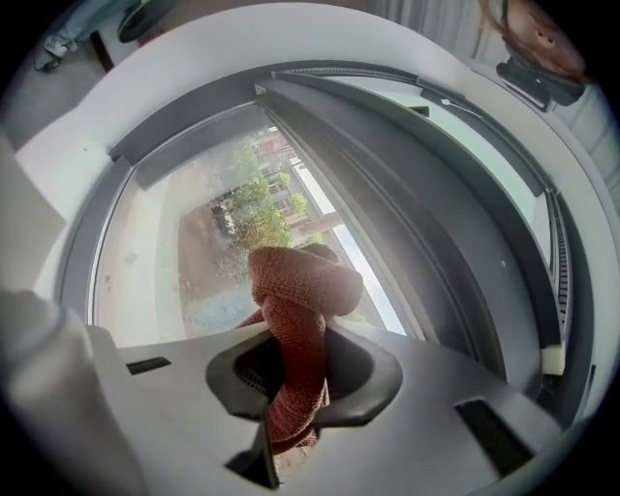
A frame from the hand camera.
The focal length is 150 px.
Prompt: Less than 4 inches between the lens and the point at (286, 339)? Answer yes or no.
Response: Yes.

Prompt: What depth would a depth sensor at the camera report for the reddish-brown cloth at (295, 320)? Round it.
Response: 3 inches.

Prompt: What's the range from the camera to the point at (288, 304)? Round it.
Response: 3 inches.

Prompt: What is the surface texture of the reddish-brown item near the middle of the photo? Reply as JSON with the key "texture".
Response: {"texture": "fuzzy, like terry cloth"}

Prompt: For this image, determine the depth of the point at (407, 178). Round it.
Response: 3 inches.

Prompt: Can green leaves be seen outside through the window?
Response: Yes, they can.

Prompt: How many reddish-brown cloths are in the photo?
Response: Just one.

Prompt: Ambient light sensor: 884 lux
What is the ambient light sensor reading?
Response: The ambient light sensor reads 884 lux.

